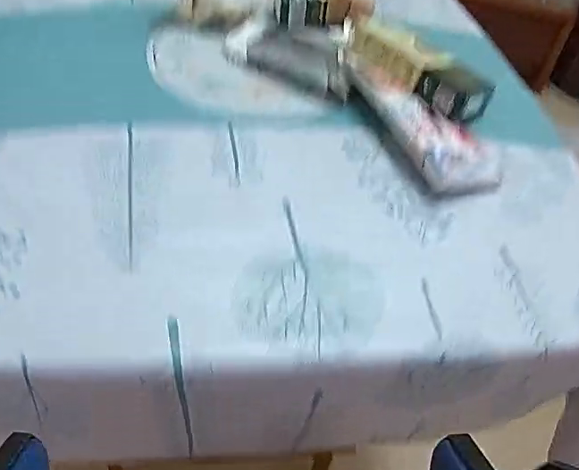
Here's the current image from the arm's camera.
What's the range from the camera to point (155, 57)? 499 millimeters.
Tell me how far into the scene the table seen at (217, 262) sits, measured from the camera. 351 millimeters.
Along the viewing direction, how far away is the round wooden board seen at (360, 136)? Not in this picture.
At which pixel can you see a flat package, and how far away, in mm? (328, 61), 499 millimeters
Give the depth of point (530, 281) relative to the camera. 390 millimeters.
